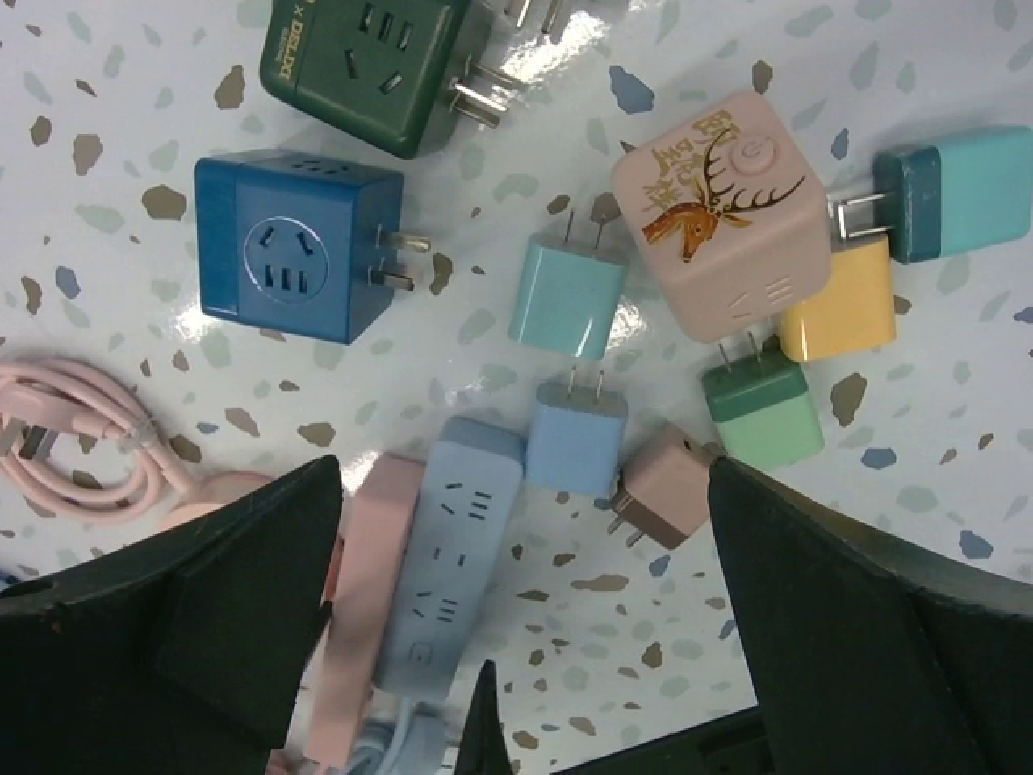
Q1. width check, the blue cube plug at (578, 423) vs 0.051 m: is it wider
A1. Nope.

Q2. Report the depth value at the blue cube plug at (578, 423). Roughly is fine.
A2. 28 cm.

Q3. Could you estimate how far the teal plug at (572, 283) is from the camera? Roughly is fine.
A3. 25 cm.

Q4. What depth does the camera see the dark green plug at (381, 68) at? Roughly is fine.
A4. 20 cm.

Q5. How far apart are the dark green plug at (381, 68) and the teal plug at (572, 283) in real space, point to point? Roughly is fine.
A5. 10 cm.

